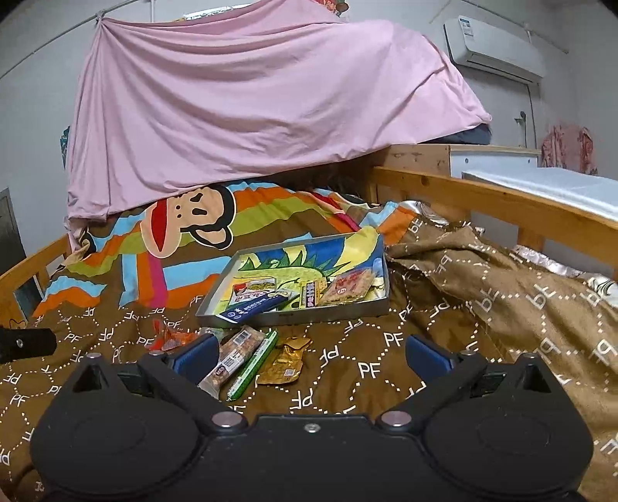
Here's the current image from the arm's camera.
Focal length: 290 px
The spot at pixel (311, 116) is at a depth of 771mm.
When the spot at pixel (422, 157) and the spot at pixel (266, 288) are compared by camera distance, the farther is the spot at pixel (422, 157).
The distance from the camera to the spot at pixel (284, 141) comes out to 817mm.
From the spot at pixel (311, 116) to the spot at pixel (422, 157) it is 348mm.
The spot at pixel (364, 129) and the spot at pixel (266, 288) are 560mm apart.
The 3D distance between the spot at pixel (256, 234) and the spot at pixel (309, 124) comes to 365mm.
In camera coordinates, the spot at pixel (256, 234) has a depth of 740mm.
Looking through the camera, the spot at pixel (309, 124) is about 781mm away.
